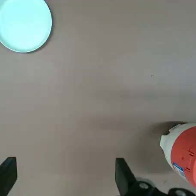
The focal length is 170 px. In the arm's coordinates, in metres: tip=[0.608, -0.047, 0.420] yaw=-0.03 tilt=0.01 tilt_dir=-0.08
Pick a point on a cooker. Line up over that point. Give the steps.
Cooker: pixel (192, 153)
Spot straight below the gripper: (73, 104)
Error right in the picture ≈ 0.309 m
Error up in the picture ≈ -0.107 m
Picture right, in the arm's axes = (cos(yaw), sin(yaw)) = (cos(-0.03), sin(-0.03)) = (1.000, -0.030)
Picture up, in the arm's axes = (-sin(yaw), cos(yaw)) = (0.030, 1.000)
Move = error right × picture right + error up × picture up = 0.309 × (1.000, -0.030) + (-0.107) × (0.030, 1.000) = (0.306, -0.116) m
Goal = tip + move = (0.608, -0.047) + (0.306, -0.116) = (0.914, -0.163) m
Distance to move = √(0.306² + (-0.116)²) = 0.327 m
Lined up already (within 0.02 m)? 0.327 ≥ 0.02, so no
